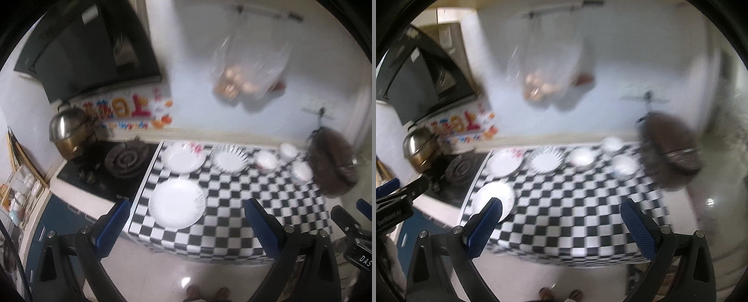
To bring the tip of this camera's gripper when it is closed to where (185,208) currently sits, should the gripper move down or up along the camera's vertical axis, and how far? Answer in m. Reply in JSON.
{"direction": "down", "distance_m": 0.157}

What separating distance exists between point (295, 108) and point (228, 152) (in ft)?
1.450

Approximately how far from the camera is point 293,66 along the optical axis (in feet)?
1.292

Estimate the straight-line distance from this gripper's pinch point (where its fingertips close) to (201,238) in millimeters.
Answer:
385

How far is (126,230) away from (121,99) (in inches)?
26.92

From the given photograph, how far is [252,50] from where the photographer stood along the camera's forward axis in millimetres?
375

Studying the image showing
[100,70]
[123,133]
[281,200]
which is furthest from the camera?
[123,133]

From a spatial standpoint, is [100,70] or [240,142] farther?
[240,142]

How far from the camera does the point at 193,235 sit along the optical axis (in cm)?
43.7

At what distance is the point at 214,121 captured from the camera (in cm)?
72.0

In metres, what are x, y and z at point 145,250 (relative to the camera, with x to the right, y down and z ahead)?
(-0.375, 0.826, 1.030)

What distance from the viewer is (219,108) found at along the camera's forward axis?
0.662m

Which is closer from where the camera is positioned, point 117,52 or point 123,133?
point 117,52

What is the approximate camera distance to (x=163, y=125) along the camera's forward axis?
0.802 meters

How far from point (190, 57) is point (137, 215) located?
0.687 m

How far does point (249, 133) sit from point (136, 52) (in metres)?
0.680

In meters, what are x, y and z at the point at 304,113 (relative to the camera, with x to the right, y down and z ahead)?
(0.615, -0.236, 0.533)

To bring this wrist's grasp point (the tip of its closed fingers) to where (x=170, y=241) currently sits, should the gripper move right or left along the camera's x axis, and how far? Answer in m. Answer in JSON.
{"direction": "left", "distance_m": 0.058}

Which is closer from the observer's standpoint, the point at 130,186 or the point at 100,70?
the point at 100,70

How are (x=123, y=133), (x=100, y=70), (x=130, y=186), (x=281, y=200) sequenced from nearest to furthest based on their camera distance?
(x=100, y=70) → (x=281, y=200) → (x=130, y=186) → (x=123, y=133)

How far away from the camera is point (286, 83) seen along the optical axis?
1.540 ft

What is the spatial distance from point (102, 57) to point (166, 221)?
63.0cm

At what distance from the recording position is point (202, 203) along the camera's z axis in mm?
513

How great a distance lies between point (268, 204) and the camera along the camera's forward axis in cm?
48.6

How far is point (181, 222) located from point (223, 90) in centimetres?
55.3

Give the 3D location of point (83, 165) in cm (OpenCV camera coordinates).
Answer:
(-65.3, 4.9, 71.8)

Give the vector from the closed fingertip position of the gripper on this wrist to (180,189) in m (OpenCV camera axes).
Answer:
(-0.031, 0.097, 0.448)
